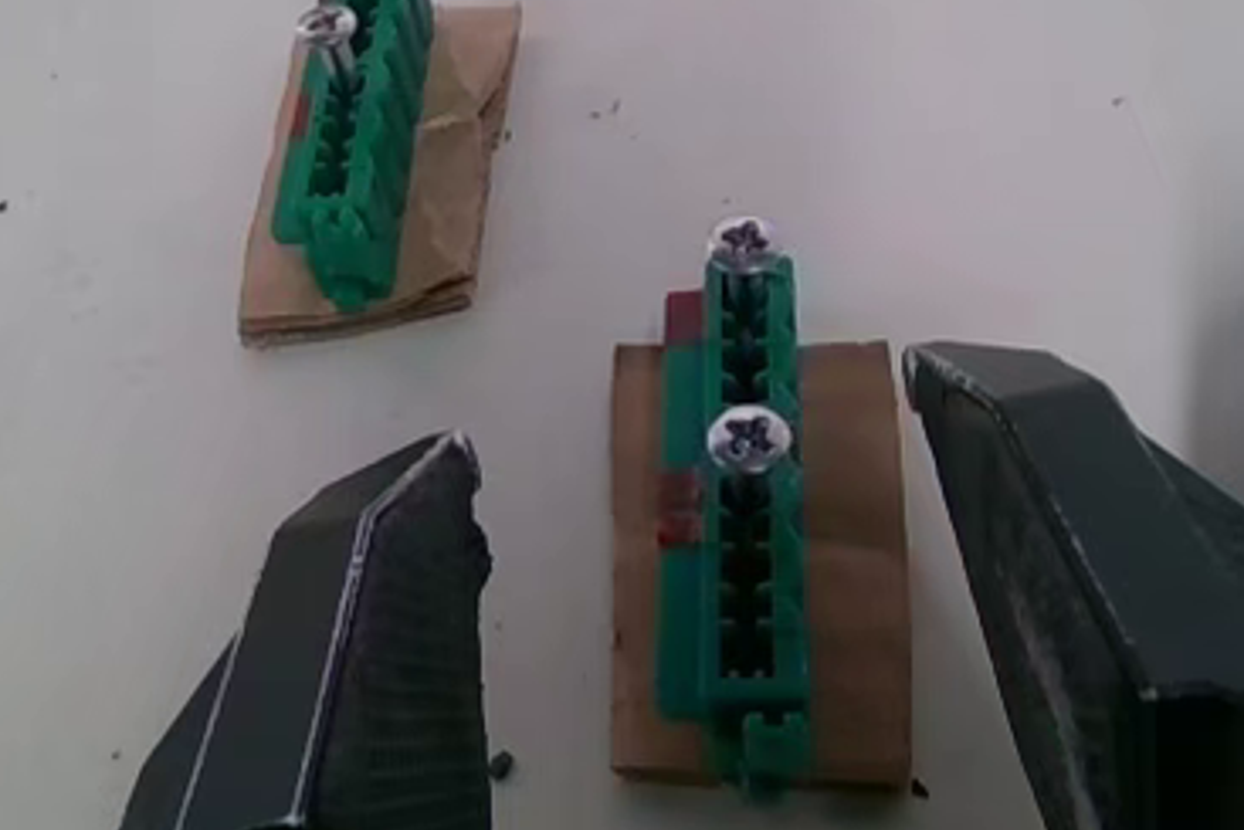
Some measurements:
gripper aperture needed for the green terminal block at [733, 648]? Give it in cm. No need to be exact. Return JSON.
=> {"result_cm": 1}
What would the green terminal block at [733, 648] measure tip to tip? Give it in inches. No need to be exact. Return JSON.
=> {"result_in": 2}
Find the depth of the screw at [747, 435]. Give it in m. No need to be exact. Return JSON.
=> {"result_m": 0.10}
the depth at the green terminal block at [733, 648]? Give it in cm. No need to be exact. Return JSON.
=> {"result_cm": 10}
